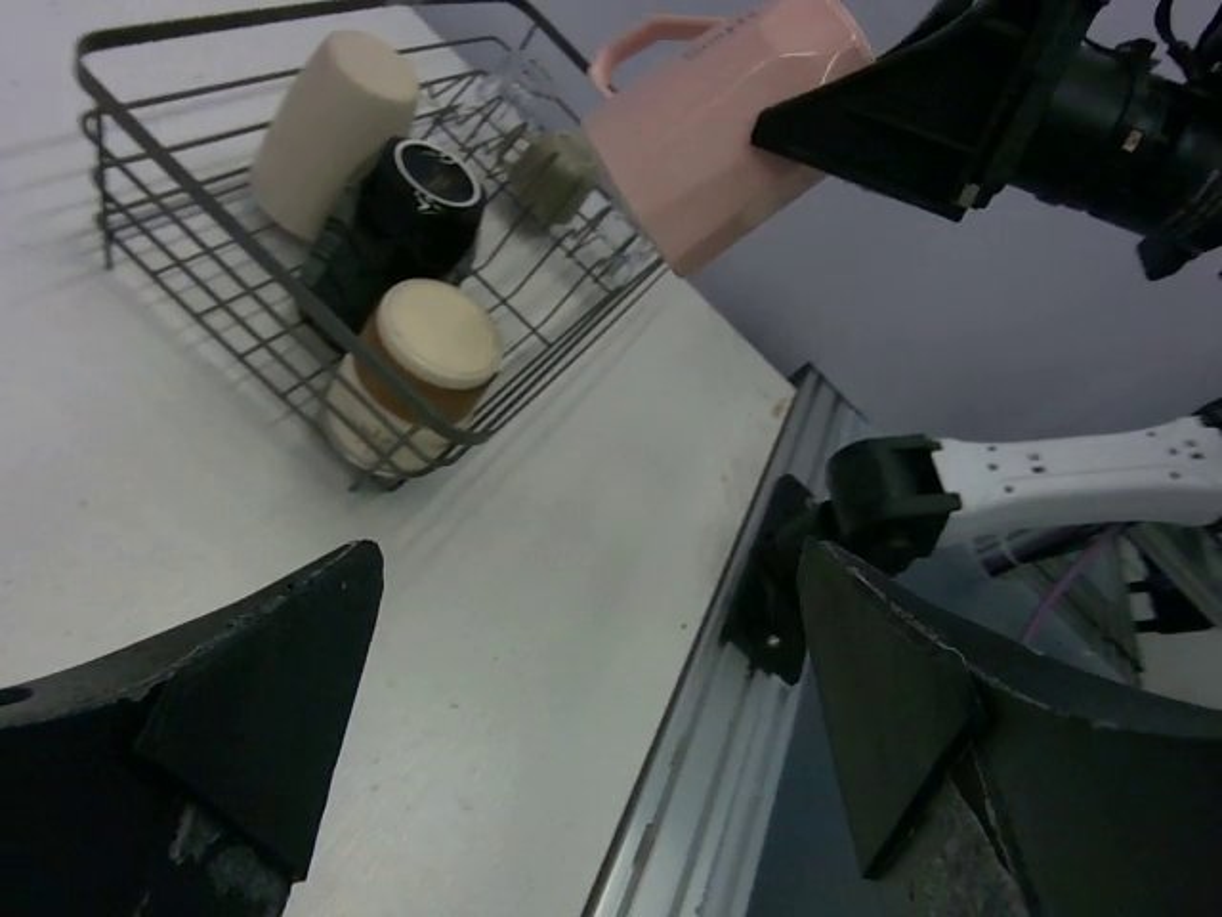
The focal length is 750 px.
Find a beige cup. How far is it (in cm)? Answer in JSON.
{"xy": [350, 100], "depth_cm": 39.4}
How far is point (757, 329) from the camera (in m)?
0.818
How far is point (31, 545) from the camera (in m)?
0.311
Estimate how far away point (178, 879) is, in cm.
8.9
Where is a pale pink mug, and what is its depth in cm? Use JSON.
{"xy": [669, 134], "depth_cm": 29.9}
